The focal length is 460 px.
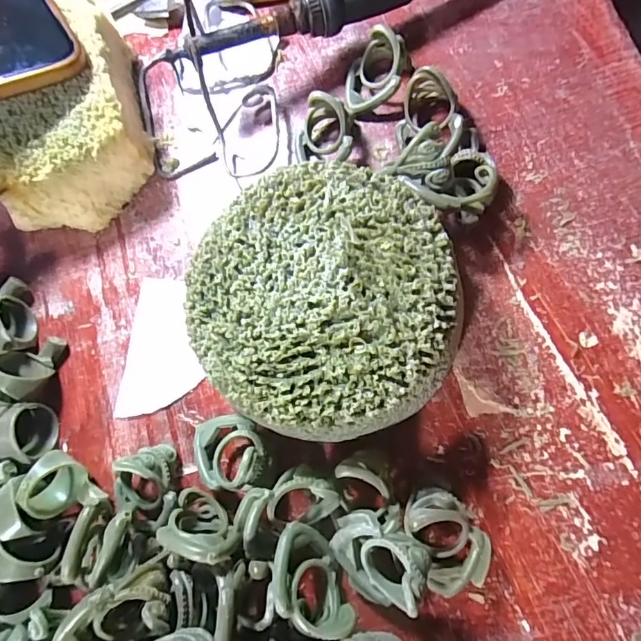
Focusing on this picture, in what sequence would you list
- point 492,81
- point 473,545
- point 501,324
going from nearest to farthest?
point 473,545
point 501,324
point 492,81

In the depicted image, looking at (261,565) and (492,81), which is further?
(492,81)

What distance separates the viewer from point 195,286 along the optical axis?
0.566ft

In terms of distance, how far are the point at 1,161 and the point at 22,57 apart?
4.6 centimetres

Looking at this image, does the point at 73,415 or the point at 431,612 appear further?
the point at 73,415

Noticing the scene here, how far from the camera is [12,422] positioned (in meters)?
0.201

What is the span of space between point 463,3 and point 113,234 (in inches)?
8.48

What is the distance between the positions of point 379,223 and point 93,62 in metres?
0.157

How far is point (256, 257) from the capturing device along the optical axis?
16.9cm

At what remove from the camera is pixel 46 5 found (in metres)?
0.210

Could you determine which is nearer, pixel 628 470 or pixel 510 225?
pixel 628 470

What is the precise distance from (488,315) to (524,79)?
0.116 m

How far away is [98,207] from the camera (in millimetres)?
225

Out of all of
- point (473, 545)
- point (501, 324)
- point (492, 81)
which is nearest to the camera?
point (473, 545)

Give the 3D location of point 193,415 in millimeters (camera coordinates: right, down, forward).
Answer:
(-57, 42, 209)

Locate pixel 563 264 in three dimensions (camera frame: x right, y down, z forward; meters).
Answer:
(0.102, -0.024, 0.192)

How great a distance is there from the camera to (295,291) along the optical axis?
16.4cm

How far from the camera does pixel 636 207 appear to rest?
191 millimetres

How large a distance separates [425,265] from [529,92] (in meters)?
0.118

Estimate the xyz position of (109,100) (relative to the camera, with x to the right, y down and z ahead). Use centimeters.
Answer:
(-9.4, -9.9, 20.3)

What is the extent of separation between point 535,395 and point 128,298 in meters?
0.190

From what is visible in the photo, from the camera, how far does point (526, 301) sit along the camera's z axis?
19.2 centimetres

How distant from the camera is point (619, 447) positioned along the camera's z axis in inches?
6.89
